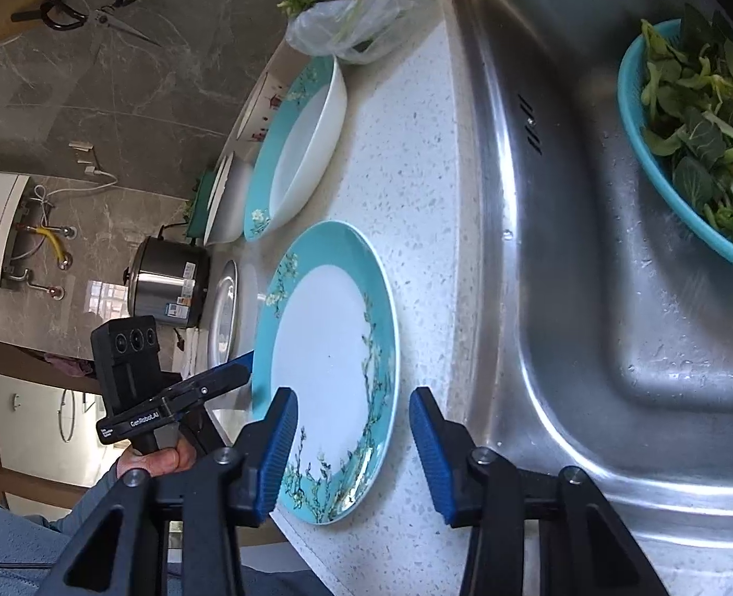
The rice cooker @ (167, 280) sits 667 mm from the camera.
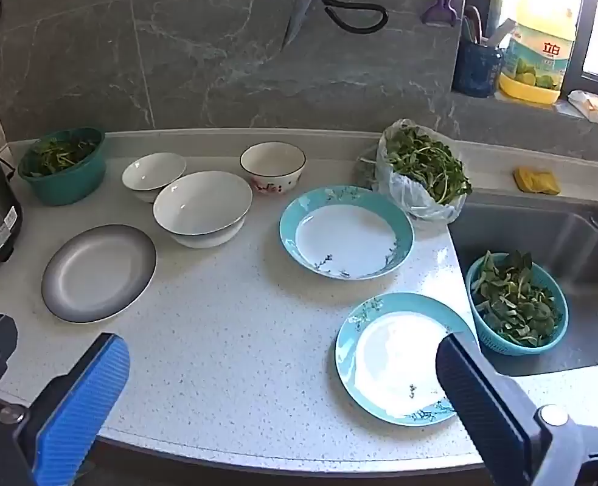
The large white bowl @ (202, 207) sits 610 mm from the camera.
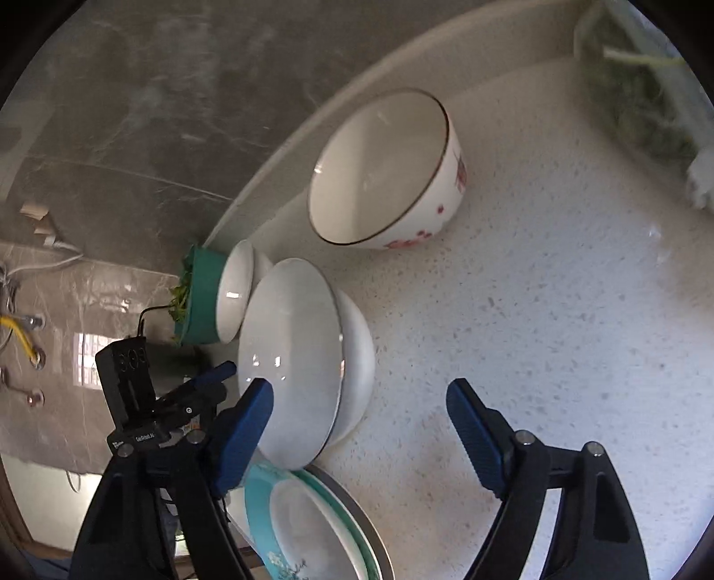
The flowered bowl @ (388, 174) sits 205 mm from the camera.
